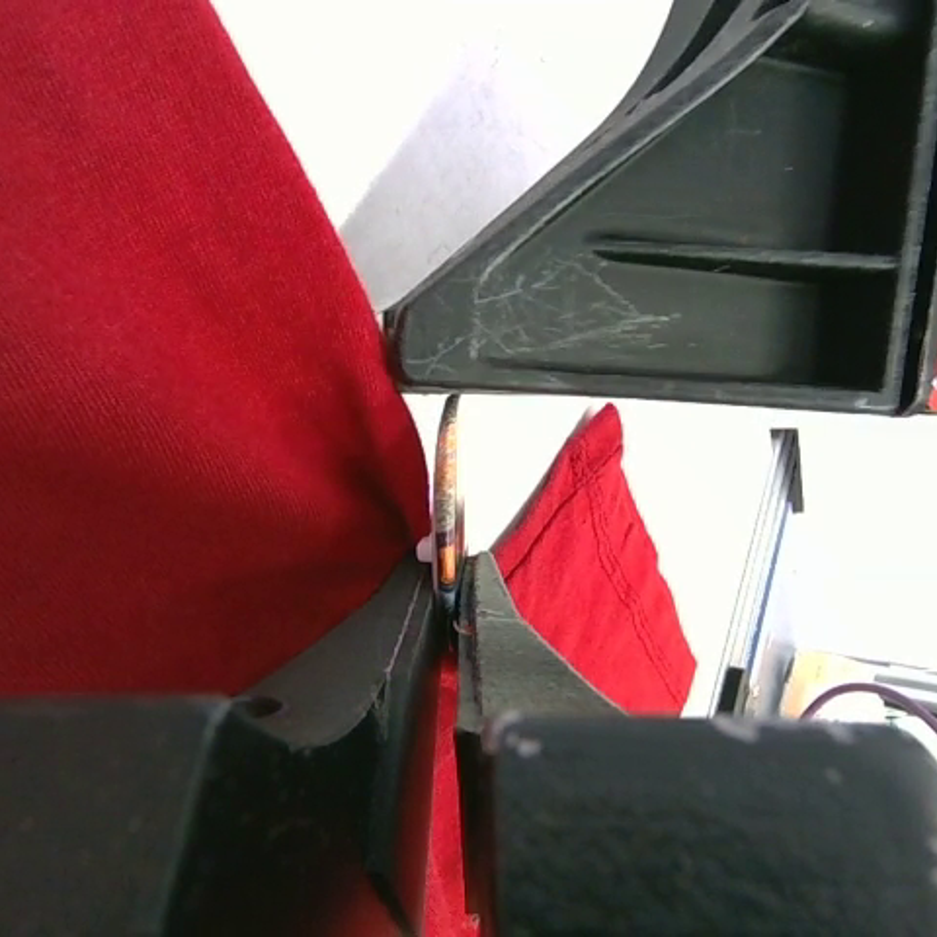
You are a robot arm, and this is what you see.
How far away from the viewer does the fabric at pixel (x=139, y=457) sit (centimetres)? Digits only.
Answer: 9.8
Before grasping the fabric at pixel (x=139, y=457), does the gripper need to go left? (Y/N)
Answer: Y.
